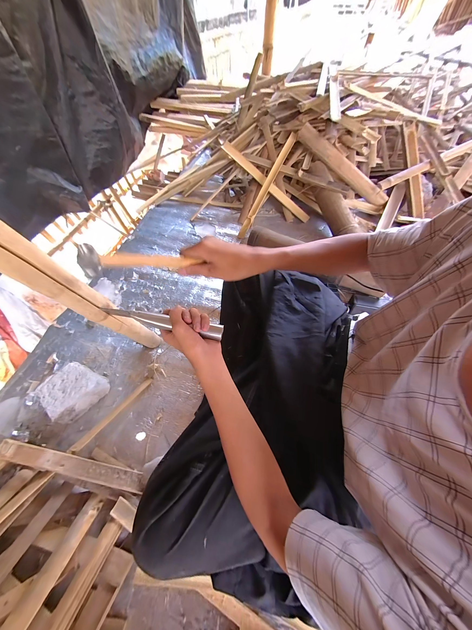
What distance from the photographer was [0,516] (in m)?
0.387

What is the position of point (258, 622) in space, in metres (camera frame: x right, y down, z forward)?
(0.039, 0.529, 0.349)

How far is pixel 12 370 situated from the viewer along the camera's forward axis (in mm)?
1054

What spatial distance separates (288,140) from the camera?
897mm

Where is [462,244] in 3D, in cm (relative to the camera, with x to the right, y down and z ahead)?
(24.4, -7.6, 21.8)

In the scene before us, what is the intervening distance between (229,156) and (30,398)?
3.907 ft

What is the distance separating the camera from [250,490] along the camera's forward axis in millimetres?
301

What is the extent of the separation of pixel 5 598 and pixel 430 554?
0.621 meters

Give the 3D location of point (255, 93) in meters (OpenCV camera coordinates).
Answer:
(0.101, -1.121, 1.026)

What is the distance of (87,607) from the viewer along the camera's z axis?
34.1cm

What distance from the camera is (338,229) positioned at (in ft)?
2.697

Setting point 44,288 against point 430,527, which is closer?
point 430,527

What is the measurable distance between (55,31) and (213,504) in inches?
65.99

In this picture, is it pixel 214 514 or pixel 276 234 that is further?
pixel 276 234

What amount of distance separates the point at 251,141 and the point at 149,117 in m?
0.947

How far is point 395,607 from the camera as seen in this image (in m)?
0.152

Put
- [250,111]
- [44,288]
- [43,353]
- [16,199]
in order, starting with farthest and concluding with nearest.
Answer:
1. [250,111]
2. [16,199]
3. [43,353]
4. [44,288]

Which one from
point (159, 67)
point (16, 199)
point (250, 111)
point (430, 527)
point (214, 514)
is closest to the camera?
point (430, 527)

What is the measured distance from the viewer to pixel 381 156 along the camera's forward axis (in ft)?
3.315

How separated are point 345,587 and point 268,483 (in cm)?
13.4

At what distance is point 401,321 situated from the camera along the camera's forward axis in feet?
0.962

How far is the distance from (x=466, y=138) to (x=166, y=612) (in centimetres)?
199.6

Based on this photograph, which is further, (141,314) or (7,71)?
(7,71)
